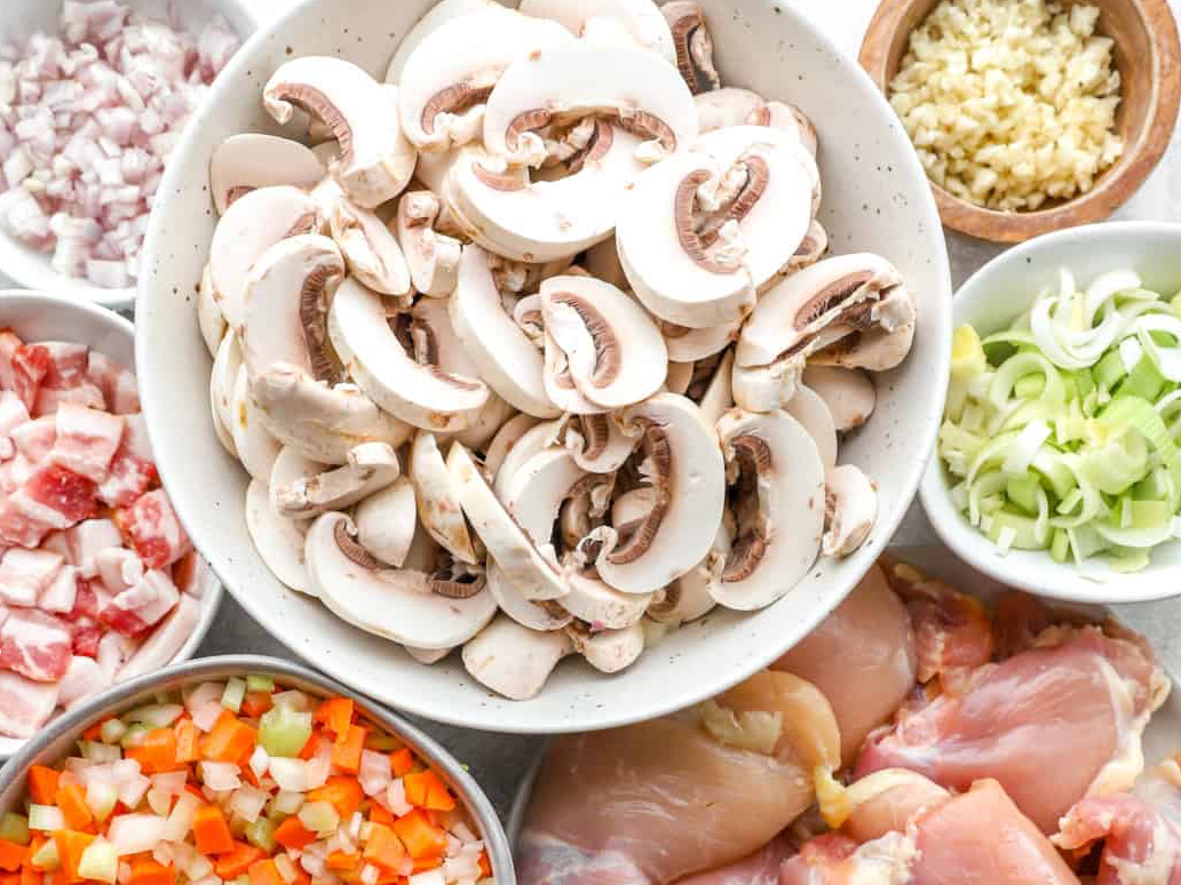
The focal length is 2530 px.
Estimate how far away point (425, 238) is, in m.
0.613
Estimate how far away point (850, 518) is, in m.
0.630
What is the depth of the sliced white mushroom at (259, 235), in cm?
61.7
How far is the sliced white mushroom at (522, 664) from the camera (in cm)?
63.8
